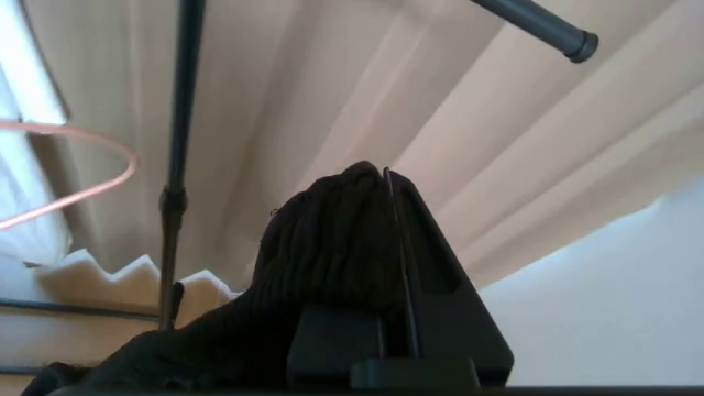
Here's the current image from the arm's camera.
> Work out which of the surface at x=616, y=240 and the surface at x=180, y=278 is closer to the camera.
The surface at x=616, y=240
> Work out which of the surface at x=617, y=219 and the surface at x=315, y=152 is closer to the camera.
The surface at x=315, y=152
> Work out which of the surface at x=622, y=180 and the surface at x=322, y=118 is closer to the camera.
The surface at x=322, y=118
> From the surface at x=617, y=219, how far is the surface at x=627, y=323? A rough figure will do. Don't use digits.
Twenty-five centimetres
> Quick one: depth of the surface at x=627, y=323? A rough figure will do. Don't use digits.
Eighty centimetres
